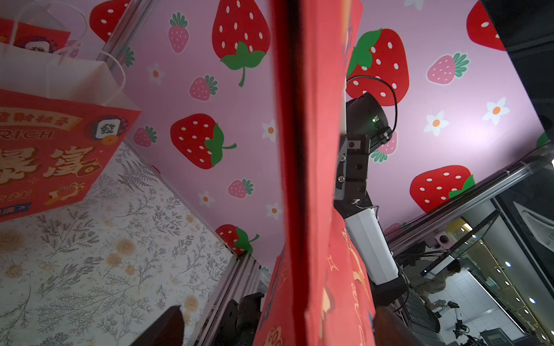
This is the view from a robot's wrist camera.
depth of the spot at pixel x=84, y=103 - 33.6cm
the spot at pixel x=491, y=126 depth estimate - 57.0cm
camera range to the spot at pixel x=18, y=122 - 29.6cm
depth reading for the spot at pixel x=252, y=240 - 80.2cm
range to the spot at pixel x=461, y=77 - 55.4cm
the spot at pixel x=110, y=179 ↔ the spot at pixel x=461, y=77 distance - 92.4cm
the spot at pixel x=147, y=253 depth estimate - 54.7cm
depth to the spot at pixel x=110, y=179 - 60.4cm
